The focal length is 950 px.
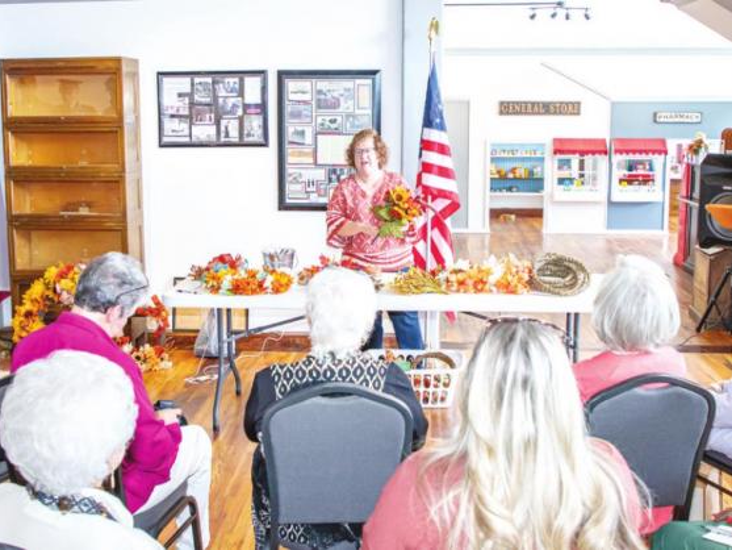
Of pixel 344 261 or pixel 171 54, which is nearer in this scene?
pixel 344 261

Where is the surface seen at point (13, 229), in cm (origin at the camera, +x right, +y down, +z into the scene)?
(-246, -32, 658)

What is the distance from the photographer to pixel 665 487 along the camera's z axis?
2.64 m

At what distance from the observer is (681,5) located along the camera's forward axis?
6.87 meters

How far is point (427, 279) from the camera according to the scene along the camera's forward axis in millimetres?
4701

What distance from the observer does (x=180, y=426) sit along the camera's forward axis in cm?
305

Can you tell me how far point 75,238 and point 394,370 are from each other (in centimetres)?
478

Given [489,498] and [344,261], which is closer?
[489,498]

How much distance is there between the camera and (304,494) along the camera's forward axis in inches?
99.9

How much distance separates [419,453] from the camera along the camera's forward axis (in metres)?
1.83

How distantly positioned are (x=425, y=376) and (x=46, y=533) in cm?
345

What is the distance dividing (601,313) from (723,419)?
57 cm

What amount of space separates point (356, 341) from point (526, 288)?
216cm

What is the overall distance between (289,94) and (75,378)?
16.2 ft

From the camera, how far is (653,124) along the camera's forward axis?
1525 cm

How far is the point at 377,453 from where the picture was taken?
2.49 m

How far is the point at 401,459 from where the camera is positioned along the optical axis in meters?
2.50

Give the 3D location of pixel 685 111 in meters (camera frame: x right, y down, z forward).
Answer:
(5.17, -2.65, 15.35)

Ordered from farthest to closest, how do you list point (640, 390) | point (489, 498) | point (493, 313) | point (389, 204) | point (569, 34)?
point (569, 34), point (493, 313), point (389, 204), point (640, 390), point (489, 498)

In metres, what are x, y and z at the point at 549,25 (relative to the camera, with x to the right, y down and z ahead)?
(2.76, -3.74, 14.22)

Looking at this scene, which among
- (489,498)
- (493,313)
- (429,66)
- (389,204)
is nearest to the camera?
(489,498)

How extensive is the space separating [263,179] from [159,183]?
741mm

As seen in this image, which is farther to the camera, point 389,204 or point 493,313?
point 493,313
